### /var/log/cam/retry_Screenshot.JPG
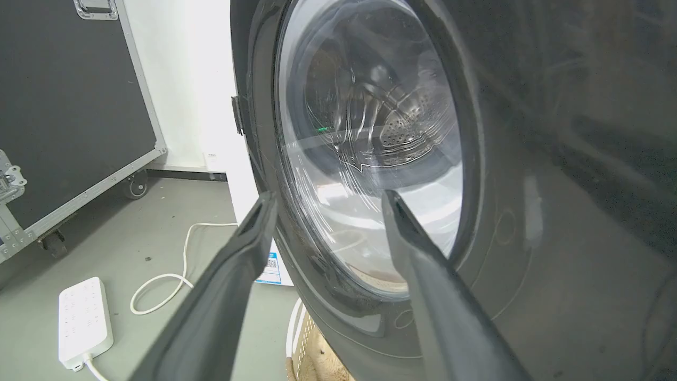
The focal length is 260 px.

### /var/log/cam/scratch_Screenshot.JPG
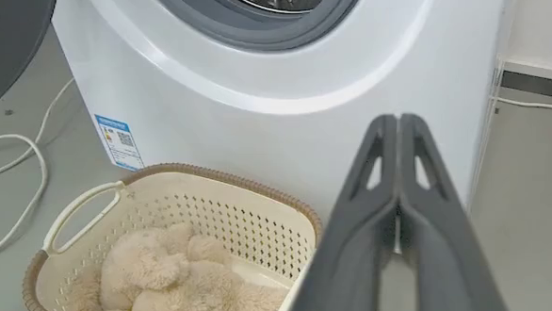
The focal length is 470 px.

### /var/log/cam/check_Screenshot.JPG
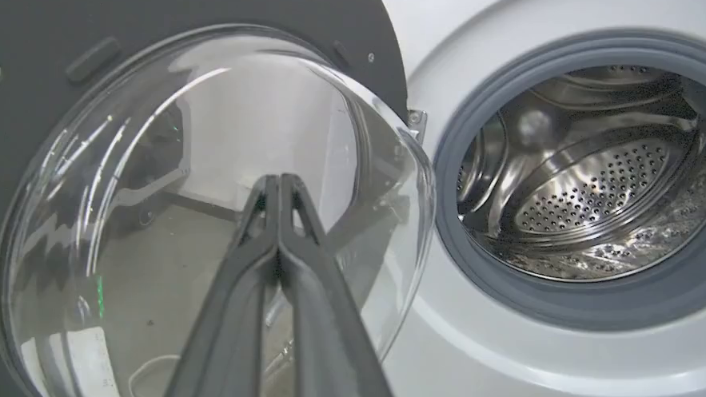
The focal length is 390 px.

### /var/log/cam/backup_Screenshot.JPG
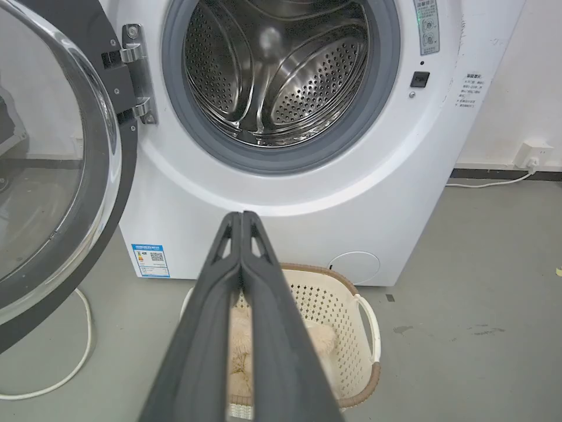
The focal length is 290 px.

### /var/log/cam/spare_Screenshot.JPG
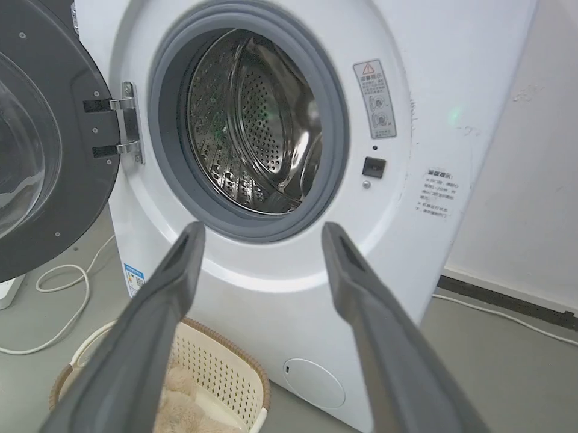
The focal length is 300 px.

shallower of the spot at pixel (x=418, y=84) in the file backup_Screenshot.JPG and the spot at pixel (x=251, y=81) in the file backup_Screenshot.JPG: spot at pixel (x=418, y=84) in the file backup_Screenshot.JPG
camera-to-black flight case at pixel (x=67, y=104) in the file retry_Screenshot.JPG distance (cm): 70.8
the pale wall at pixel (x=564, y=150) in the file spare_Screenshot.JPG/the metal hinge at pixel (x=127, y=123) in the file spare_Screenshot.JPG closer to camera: metal hinge
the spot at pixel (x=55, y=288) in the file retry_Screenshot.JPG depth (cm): 68.7
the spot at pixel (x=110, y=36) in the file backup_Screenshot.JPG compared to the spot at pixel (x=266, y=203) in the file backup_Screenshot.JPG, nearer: spot at pixel (x=110, y=36) in the file backup_Screenshot.JPG
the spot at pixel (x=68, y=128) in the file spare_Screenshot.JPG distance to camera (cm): 40.8
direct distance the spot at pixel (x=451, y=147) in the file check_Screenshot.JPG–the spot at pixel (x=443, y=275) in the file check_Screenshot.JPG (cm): 17.2
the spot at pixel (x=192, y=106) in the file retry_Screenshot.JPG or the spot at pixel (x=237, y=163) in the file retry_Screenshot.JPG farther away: spot at pixel (x=192, y=106) in the file retry_Screenshot.JPG
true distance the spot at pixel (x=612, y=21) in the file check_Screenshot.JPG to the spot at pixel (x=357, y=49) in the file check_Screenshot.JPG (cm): 26.3
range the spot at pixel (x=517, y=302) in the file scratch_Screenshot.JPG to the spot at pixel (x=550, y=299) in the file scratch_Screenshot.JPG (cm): 4.9
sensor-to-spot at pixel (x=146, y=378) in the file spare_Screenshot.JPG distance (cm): 5.9
